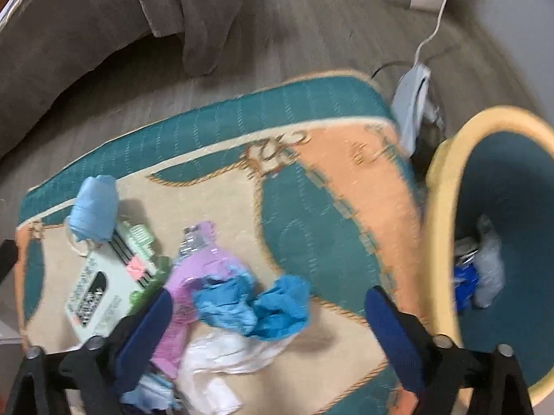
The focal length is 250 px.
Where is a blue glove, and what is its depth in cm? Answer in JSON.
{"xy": [272, 307], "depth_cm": 12.8}
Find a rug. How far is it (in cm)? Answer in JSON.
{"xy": [354, 193], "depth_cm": 16.7}
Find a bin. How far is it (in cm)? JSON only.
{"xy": [448, 201], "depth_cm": 12.7}
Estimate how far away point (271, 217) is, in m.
0.18
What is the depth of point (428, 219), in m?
0.13
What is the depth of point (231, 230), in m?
0.18
